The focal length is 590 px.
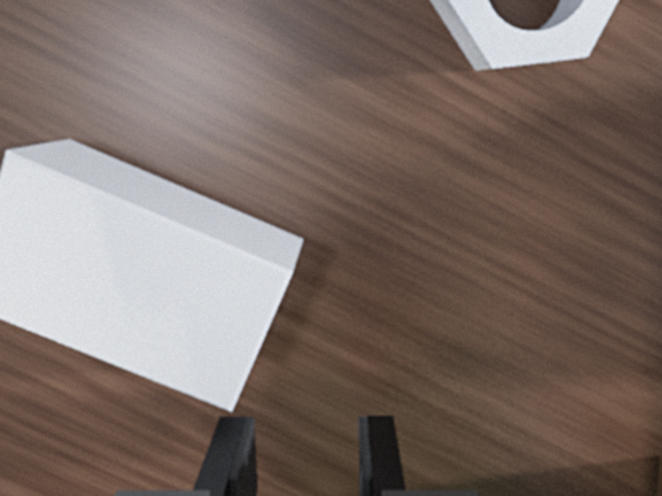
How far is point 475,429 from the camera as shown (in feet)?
0.520

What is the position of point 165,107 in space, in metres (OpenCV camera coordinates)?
(-0.039, -0.033, 0.139)

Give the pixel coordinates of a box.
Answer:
(131, 268)

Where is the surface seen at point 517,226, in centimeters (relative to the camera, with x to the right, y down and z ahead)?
(4.5, -0.5, 14.4)

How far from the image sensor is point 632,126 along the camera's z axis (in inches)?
5.40

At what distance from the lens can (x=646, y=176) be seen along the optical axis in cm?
14.0

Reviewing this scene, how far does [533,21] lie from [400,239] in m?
0.057

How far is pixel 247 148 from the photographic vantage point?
14.1 cm

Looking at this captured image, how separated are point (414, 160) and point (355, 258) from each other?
0.028 metres

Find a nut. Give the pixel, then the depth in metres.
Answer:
(513, 45), 0.118 metres

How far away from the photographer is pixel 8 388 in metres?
0.160

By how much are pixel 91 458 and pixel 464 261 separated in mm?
117

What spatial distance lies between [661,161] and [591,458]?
80mm

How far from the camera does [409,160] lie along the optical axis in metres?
0.141

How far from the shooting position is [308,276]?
14.9cm

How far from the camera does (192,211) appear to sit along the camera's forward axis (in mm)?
129
